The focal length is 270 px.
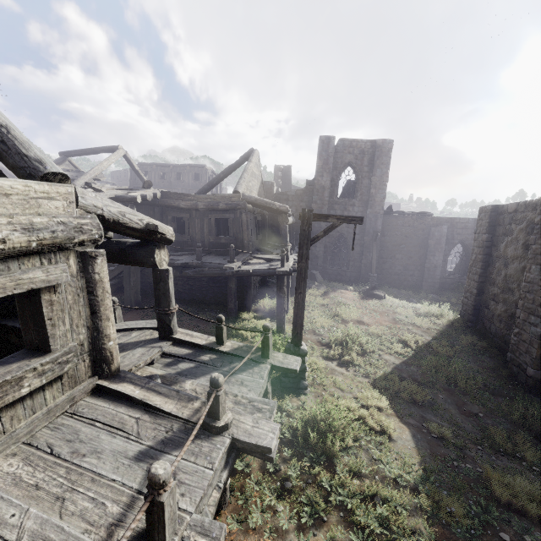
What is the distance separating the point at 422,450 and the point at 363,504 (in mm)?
2193

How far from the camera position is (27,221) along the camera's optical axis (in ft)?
10.1

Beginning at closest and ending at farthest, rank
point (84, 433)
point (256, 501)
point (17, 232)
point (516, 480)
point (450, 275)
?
point (17, 232) → point (84, 433) → point (256, 501) → point (516, 480) → point (450, 275)

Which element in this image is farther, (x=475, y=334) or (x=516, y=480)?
(x=475, y=334)

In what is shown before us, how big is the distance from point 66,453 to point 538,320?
1241 cm

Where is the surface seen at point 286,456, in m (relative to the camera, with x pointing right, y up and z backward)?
(0.29, -3.52, -5.10)

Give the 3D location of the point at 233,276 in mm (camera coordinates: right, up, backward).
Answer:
(-1613, -278, -11867)

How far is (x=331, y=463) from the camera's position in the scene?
500 centimetres

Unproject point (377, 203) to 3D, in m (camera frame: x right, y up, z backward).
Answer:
(9.03, 5.68, -22.84)

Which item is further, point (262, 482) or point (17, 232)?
point (262, 482)

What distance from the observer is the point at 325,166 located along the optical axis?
75.0 feet

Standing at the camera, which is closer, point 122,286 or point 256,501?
point 256,501

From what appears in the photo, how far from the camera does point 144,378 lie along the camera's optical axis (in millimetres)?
4617

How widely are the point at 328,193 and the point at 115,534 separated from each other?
23361 mm

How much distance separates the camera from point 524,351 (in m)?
9.24

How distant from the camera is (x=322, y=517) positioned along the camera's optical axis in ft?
13.4

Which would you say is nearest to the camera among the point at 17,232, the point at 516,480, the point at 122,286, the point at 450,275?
the point at 17,232

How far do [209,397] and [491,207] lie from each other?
48.6 ft

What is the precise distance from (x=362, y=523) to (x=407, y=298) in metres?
18.4

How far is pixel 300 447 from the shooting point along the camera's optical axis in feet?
17.2

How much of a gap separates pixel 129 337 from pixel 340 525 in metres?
5.43

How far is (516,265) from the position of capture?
1061cm

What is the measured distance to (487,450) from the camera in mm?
6234
